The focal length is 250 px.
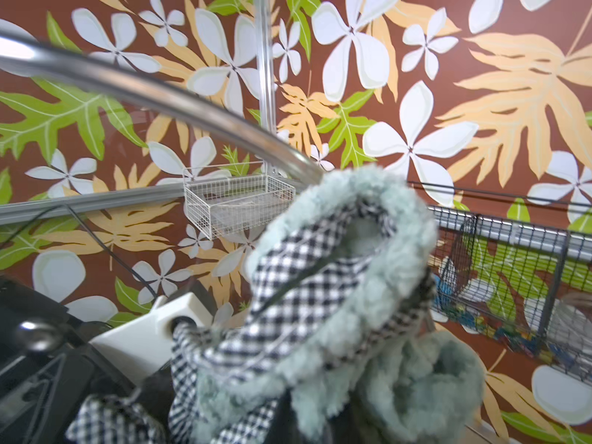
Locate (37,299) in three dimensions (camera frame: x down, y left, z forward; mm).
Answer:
(63, 228, 234)

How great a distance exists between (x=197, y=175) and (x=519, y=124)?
2.309ft

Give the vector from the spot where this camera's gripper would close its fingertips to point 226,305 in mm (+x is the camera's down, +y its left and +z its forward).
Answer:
(215, 241, 777)

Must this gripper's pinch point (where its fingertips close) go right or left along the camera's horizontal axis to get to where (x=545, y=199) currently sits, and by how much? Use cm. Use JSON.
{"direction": "right", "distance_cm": 37.0}

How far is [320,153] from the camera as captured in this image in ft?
2.242

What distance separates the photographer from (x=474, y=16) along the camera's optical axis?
0.370 m

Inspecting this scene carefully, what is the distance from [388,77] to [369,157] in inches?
6.01

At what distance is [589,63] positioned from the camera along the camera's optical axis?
0.962ft

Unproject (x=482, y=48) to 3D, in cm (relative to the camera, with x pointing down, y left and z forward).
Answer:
(-25.3, -29.2, 37.0)

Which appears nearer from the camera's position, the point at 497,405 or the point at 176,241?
the point at 497,405

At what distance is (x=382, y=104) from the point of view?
1.689 feet

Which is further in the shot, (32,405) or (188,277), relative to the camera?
(188,277)

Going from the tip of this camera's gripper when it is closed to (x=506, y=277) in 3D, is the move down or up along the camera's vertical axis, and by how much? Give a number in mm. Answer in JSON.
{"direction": "down", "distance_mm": 40}

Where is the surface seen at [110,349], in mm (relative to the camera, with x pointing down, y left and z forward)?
(93, 144, 203)

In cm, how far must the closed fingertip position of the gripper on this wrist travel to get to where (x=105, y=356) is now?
19.5

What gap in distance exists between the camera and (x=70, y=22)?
49.3cm

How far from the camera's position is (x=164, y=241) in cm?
69.3

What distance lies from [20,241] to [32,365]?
49.5 centimetres

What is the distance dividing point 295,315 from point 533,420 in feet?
2.133

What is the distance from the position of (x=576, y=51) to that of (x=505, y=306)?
1.212 feet

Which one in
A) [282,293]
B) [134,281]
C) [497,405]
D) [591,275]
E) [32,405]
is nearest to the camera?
[282,293]

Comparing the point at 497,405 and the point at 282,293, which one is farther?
the point at 497,405

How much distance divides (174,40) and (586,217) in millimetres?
849

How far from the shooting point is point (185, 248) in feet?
2.416

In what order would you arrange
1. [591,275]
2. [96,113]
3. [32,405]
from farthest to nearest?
[96,113] → [591,275] → [32,405]

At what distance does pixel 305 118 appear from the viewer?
698 mm

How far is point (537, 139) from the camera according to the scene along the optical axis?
1.132 ft
